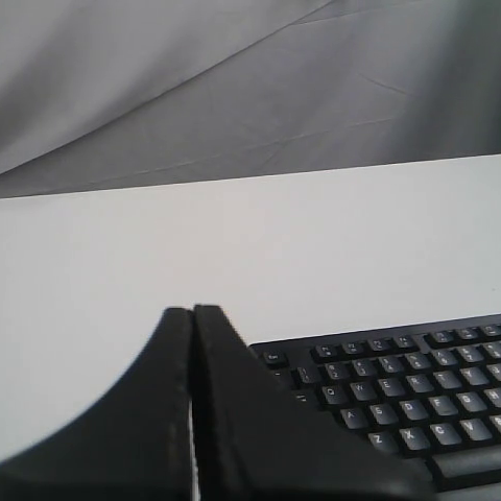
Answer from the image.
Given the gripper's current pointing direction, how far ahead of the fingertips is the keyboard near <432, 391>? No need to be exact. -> Roughly 0.17m.
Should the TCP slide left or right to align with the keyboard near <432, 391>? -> Right.
